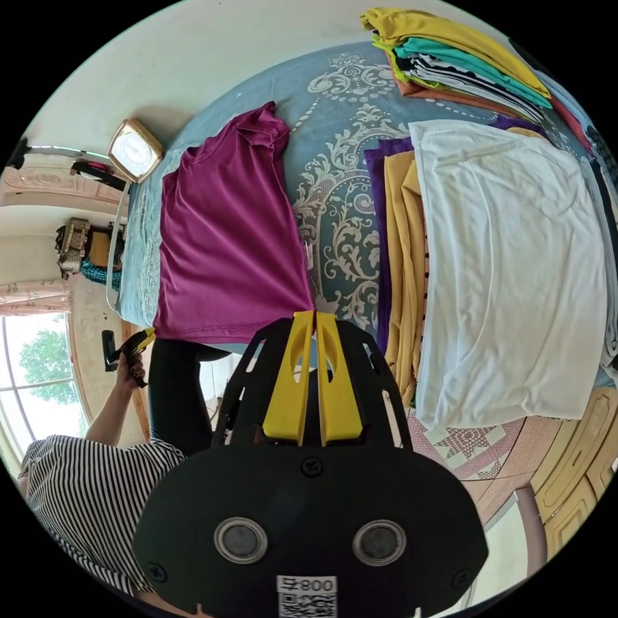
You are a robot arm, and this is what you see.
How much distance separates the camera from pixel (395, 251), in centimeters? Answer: 26.4 centimeters
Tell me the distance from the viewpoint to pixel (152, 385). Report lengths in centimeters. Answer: 53.6 centimeters
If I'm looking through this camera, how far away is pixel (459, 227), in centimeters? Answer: 18.9 centimeters
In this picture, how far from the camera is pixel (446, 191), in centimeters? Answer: 19.4 centimeters
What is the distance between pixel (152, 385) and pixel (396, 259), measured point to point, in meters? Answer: 0.843 meters
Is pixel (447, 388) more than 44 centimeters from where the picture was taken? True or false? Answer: false
